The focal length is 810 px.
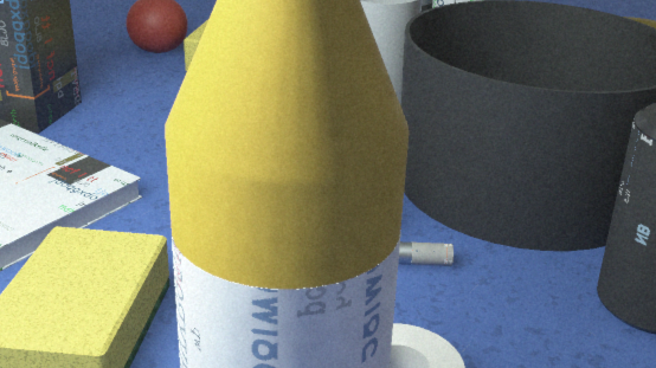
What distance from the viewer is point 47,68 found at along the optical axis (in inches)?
26.14

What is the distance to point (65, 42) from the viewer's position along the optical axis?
0.683 m

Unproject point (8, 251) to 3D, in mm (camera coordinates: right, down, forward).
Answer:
(-194, 41, 501)

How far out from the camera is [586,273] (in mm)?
513

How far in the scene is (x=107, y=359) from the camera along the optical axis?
390mm

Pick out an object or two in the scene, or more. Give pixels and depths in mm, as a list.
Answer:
- pot (534, 136): 495 mm

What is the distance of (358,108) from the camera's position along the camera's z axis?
0.227 meters

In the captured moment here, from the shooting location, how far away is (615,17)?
0.623 m

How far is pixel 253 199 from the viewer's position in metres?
0.225

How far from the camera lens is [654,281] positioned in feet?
1.452
